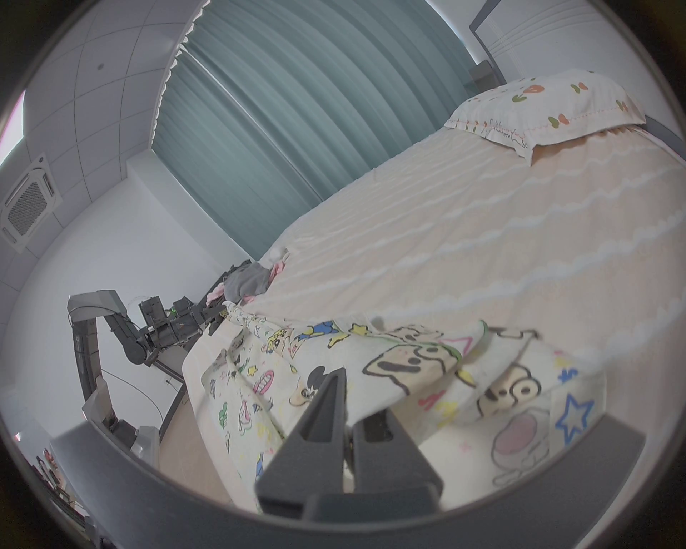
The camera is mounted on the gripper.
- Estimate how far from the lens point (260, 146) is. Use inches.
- 56.1 in
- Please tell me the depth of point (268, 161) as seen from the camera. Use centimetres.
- 153.3 cm
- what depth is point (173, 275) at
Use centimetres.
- 191.3 cm
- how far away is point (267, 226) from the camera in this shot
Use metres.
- 2.153 m
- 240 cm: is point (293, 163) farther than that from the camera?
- no
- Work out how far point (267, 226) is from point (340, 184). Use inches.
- 44.0 in
